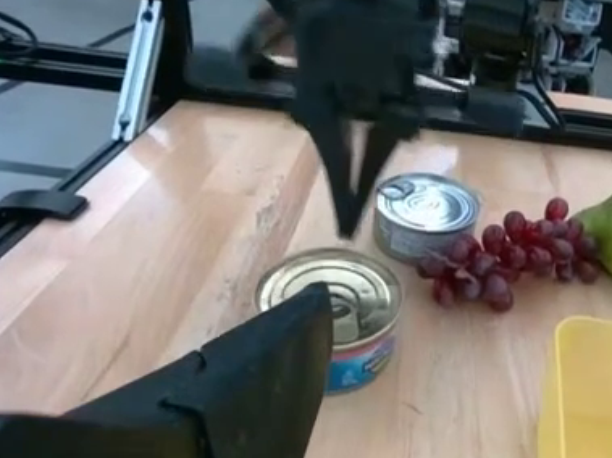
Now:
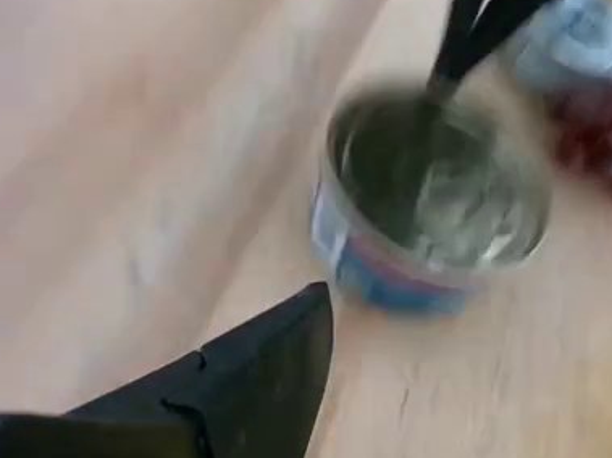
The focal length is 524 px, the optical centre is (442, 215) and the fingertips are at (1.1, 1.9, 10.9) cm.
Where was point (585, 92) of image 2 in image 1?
[438, 247]
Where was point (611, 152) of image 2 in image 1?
[466, 282]
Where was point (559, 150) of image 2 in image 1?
[434, 293]
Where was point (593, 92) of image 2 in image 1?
[445, 245]
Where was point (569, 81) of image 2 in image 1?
[427, 243]
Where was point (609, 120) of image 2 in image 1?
[458, 261]
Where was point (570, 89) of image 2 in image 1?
[429, 248]
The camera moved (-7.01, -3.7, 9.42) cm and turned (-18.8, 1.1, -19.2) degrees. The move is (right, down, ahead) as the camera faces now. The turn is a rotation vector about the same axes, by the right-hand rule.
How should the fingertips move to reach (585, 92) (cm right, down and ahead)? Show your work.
Match in image 1: (438, 247)
Lens distortion: small
Corrected for the turn = (438, 247) rotated by (18.8, -1.1, 19.2) degrees = (447, 70)
Shift in x = 447 - 585 = -138 px
Pixels from centre = 447 - 442 = 5 px
Depth = (focal length · move right - pixels from centre · move ahead) / shift = (524 · (-7.01) - 5 · 9.42) / (-138) = (-3673.24 - 47.1) / (-138) = -3720.34 / (-138) = 27.0 cm
Right of the camera = (x - centre x) · depth / focal length = (585 - 442) · 27.0 / 524 = 7.4 cm
Down from the camera = (y - centre y) · depth / focal length = (92 - 215) · 27.0 / 524 = -6.3 cm
From the fingertips = (right, down, depth) - fingertips = (7.4, -6.3, 27.0) - (1.1, 1.9, 10.9) = (6.3, -8.2, 16.1) cm
Between the fingers? no
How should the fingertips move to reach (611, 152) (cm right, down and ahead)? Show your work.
Match in image 1: (466, 282)
Lens distortion: small
Corrected for the turn = (466, 282) rotated by (18.8, -1.1, 19.2) degrees = (462, 114)
Shift in x = 462 - 611 = -149 px
Pixels from centre = 462 - 442 = 20 px
Depth = (focal length · move right - pixels from centre · move ahead) / shift = (524 · (-7.01) - 20 · 9.42) / (-149) = (-3673.24 - 188.4) / (-149) = -3861.64 / (-149) = 25.9 cm
Right of the camera = (x - centre x) · depth / focal length = (611 - 442) · 25.9 / 524 = 8.4 cm
Down from the camera = (y - centre y) · depth / focal length = (152 - 215) · 25.9 / 524 = -3.1 cm
From the fingertips = (right, down, depth) - fingertips = (8.4, -3.1, 25.9) - (1.1, 1.9, 10.9) = (7.3, -5.0, 15.0) cm
Between the fingers? no
